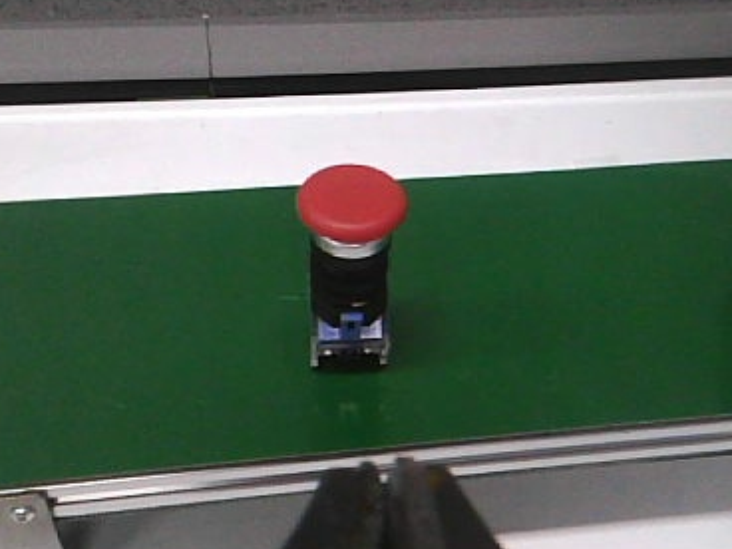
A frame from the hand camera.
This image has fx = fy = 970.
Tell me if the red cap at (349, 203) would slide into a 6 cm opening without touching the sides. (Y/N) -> Y
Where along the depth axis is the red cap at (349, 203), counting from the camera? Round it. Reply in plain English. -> Looks like 31 cm.
